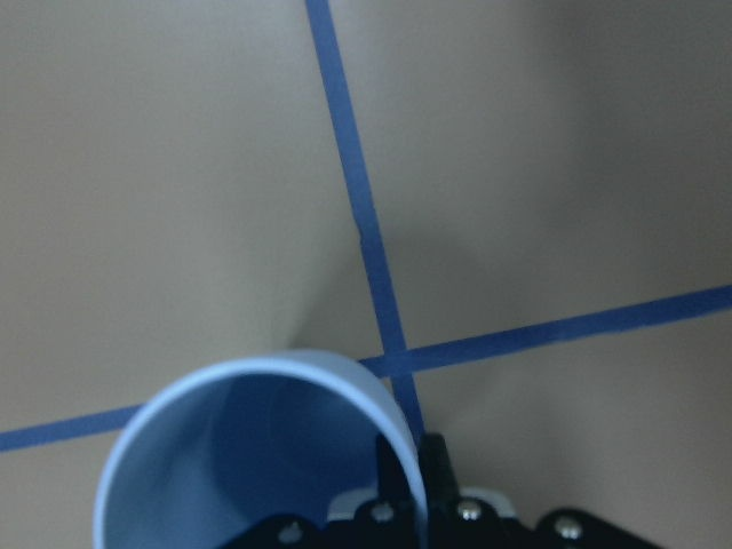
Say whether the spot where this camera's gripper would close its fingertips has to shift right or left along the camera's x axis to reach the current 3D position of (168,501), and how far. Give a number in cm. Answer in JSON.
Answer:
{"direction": "left", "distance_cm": 7.7}

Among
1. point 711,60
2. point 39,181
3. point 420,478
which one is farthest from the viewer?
point 39,181

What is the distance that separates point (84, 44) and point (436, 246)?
18.1 cm

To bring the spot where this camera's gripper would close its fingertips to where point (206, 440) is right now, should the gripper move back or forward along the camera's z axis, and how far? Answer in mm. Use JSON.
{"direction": "forward", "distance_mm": 30}

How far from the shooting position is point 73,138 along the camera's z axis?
0.778ft

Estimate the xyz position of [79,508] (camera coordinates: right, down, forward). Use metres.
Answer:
(-0.134, 0.108, 0.241)

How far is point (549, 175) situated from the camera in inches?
8.65

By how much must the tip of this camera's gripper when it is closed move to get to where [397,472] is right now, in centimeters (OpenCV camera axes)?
(-0.5, -0.4, -1.6)

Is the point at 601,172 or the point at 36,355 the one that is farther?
the point at 36,355

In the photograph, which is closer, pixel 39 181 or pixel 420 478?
pixel 420 478

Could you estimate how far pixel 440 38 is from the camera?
22.2 centimetres

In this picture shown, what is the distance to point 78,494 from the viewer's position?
0.241m

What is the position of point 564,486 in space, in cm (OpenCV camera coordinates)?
(8.2, 9.0, 22.3)

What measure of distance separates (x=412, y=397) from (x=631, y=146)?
0.452 ft

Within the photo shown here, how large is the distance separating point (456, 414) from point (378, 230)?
85 mm

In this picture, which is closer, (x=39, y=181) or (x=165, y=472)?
(x=165, y=472)

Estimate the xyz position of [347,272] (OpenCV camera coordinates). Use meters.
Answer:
(-0.010, 0.000, 0.224)

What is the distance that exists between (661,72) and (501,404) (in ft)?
0.493

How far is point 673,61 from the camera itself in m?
0.212

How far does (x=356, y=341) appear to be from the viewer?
0.225 metres

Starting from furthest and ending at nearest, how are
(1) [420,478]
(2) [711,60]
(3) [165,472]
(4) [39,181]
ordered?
(4) [39,181]
(2) [711,60]
(3) [165,472]
(1) [420,478]

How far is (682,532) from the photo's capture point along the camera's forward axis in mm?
218

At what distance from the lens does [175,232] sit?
0.761 feet

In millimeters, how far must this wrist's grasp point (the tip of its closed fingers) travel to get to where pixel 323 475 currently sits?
71

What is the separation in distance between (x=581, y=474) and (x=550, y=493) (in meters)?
0.015

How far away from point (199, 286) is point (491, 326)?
127 millimetres

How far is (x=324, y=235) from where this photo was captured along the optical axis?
224mm
